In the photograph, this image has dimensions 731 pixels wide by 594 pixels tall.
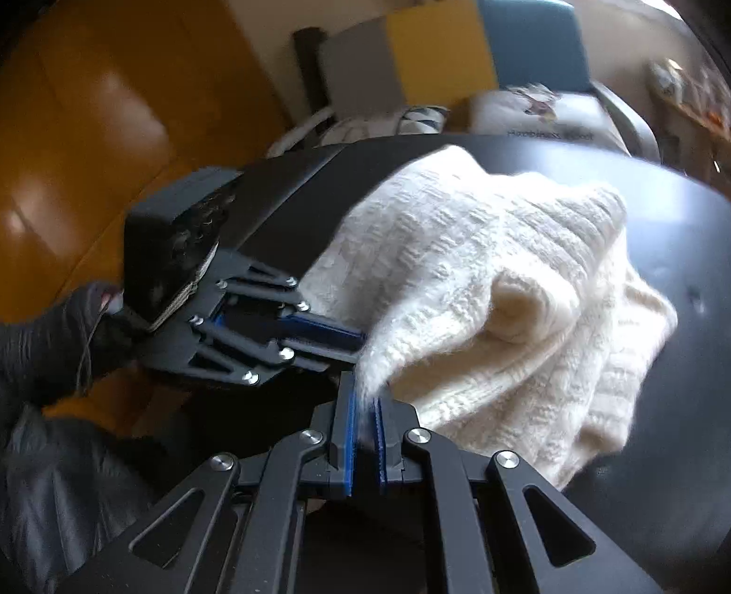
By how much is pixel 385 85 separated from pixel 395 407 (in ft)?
4.13

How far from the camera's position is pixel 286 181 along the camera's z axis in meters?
0.61

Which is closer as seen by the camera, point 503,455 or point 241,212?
point 503,455

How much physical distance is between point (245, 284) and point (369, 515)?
0.20 metres

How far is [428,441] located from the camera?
0.245 ft

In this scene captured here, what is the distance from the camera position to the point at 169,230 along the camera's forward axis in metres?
0.09

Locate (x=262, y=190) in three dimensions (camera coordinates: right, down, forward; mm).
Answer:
(-243, -256, 630)

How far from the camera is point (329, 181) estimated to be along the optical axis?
0.52 metres

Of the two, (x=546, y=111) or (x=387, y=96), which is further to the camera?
(x=387, y=96)

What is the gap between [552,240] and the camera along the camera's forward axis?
15.7 centimetres

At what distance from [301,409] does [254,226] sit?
396 mm

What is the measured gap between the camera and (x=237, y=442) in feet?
0.78

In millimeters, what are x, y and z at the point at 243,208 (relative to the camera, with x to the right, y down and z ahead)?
(-283, -209, 612)

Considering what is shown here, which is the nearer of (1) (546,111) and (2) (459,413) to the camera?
(2) (459,413)

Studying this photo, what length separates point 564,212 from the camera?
0.16m

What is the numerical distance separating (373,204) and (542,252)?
0.12 m

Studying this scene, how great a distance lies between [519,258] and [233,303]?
191 millimetres

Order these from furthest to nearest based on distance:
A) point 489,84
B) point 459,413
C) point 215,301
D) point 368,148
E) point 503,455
point 489,84 → point 368,148 → point 215,301 → point 459,413 → point 503,455

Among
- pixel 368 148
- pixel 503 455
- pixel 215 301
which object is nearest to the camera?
pixel 503 455

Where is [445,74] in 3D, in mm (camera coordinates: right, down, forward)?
(302, -843, 826)

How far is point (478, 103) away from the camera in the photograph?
2.451 ft

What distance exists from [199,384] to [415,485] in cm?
12.9

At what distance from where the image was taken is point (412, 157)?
472 mm
